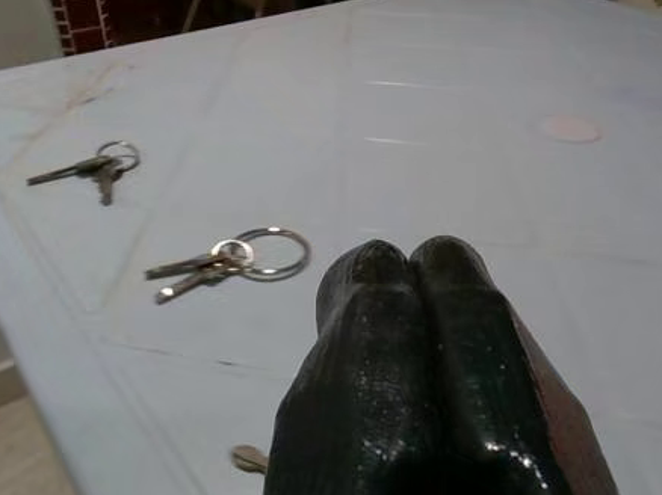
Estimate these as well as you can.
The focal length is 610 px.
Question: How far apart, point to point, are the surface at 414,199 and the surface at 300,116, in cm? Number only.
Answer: 14.4

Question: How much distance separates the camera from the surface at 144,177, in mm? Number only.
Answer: 396

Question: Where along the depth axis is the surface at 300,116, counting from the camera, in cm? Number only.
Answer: 47.2

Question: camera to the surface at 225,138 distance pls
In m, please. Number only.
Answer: 0.440

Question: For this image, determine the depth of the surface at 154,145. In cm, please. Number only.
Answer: 43.2

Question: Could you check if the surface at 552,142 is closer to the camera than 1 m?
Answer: yes

